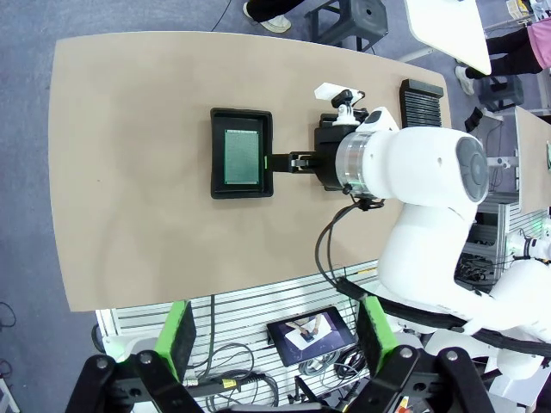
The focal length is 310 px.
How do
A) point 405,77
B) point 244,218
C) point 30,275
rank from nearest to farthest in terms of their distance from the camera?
1. point 244,218
2. point 405,77
3. point 30,275

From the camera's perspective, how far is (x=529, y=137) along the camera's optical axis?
132.0 centimetres

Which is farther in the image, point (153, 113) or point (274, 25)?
point (274, 25)

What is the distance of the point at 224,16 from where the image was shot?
57.01 inches

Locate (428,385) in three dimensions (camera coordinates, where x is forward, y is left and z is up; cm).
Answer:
(8.7, -5.3, -6.1)

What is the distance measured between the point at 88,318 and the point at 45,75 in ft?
4.084

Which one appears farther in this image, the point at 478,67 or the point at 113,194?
the point at 478,67

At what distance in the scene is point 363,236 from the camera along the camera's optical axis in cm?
83.1

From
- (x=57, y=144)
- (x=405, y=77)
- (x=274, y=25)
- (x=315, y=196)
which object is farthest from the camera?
(x=274, y=25)

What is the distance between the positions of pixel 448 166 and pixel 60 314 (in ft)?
5.588

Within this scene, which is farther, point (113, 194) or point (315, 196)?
point (315, 196)

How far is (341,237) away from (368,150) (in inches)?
18.81

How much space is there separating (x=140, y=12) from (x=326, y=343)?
1.703 meters

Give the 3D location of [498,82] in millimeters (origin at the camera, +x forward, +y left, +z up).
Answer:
(2357, -2256, 1294)

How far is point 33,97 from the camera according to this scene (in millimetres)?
1100

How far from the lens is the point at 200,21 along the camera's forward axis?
1.398m

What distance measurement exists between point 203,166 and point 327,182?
31.1cm

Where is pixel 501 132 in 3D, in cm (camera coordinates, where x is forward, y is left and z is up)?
(281.5, -259.6, 89.9)

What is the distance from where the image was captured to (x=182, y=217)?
0.635m

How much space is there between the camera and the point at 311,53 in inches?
28.41

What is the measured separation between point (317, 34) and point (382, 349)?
188.1 cm

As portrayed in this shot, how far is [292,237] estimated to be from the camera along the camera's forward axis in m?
0.742

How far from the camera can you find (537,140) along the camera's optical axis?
1.388 metres
